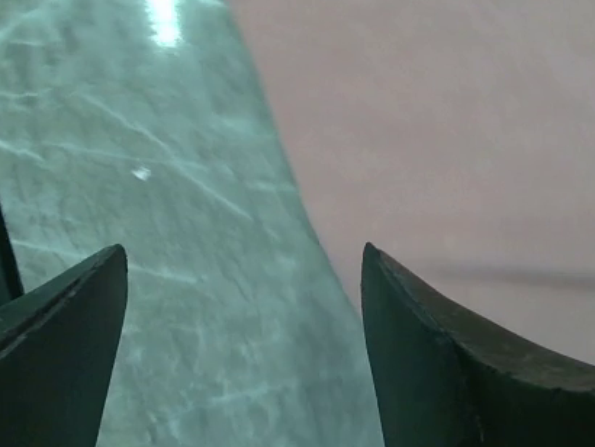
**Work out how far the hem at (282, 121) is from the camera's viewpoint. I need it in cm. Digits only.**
24.9

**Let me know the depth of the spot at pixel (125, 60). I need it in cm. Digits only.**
24.9

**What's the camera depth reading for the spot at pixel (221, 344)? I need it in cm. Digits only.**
27.3

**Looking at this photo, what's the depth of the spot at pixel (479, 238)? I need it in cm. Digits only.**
25.5

